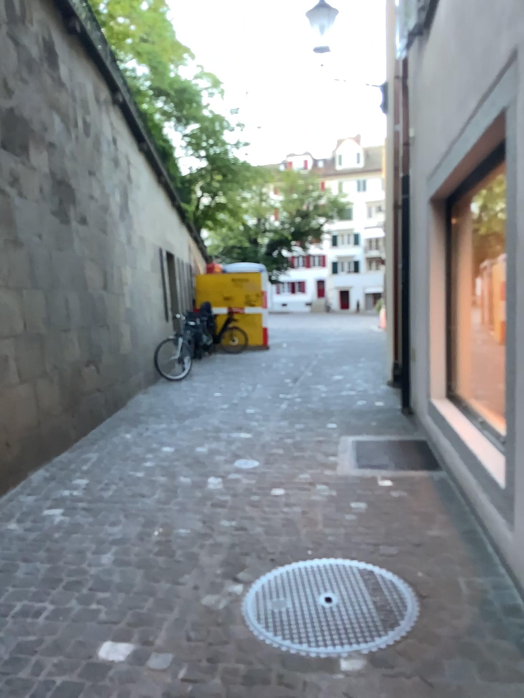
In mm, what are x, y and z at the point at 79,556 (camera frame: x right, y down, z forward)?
(-896, 1060, 2836)

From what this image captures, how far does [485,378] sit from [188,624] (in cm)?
233

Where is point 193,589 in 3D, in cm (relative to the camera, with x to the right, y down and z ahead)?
(-30, 109, 254)

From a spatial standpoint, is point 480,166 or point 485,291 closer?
point 480,166

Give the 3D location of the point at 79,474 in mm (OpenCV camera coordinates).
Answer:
(-1288, 944, 4078)

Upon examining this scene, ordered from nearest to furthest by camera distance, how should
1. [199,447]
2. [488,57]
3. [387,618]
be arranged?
1. [387,618]
2. [488,57]
3. [199,447]

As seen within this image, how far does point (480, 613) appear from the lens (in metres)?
2.24

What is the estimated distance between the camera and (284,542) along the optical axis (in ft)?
9.77

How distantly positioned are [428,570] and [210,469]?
1.98 meters

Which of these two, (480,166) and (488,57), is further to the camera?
(480,166)

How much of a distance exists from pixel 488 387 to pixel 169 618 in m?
2.31

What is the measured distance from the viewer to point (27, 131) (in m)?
4.40

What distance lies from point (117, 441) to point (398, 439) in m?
2.41

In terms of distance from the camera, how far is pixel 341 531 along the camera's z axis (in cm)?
308

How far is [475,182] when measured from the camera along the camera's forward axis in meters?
3.67

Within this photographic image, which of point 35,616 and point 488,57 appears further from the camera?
point 488,57

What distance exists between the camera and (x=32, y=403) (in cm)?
427

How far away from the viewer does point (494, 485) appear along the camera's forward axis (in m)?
2.90

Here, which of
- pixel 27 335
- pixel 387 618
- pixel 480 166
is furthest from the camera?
pixel 27 335

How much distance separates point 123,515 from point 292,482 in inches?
45.4

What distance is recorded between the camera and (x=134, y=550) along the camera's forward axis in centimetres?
290

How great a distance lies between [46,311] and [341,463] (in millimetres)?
2619

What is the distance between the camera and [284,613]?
2.31 m
